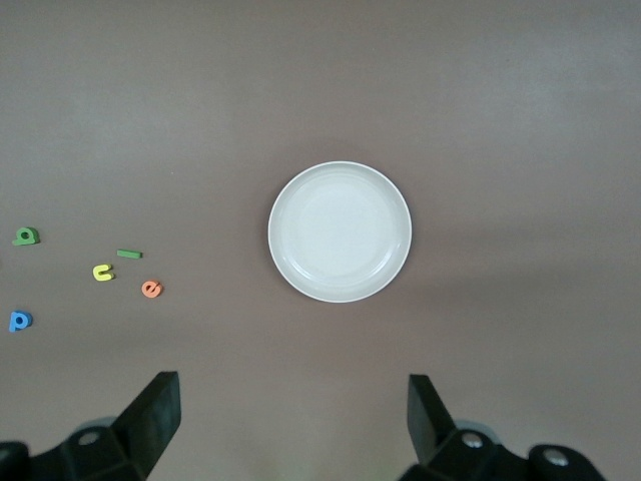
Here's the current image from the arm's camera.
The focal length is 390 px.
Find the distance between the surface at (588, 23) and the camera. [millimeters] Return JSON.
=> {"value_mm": 506}
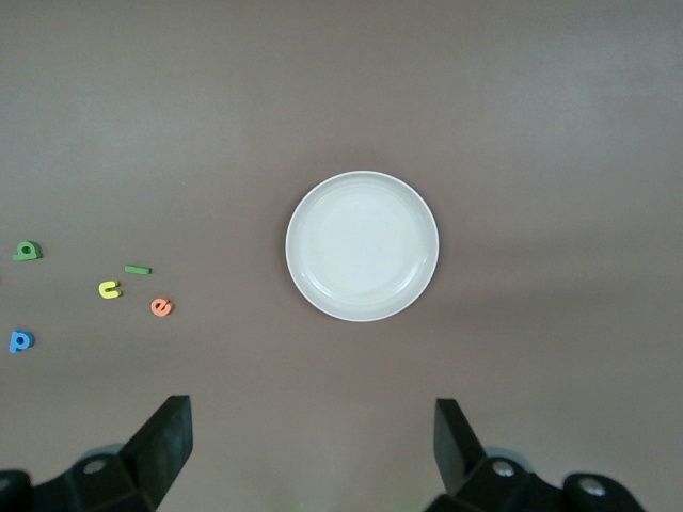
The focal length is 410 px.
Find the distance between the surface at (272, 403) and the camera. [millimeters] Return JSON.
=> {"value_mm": 605}
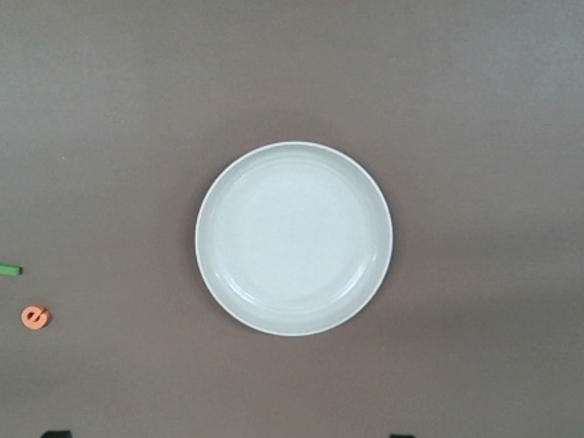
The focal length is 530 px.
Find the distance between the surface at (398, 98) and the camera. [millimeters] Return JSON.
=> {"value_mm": 544}
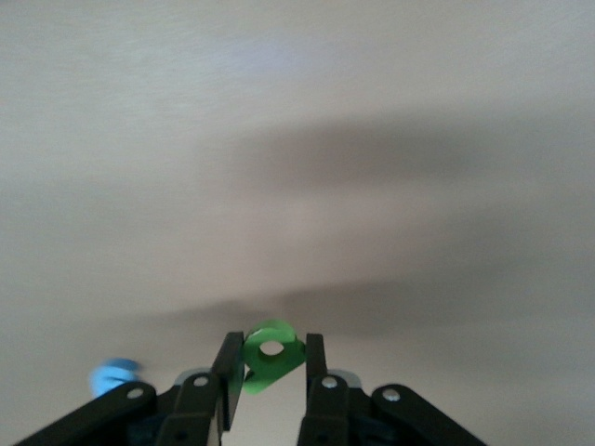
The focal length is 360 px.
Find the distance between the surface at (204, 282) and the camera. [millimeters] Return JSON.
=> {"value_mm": 188}
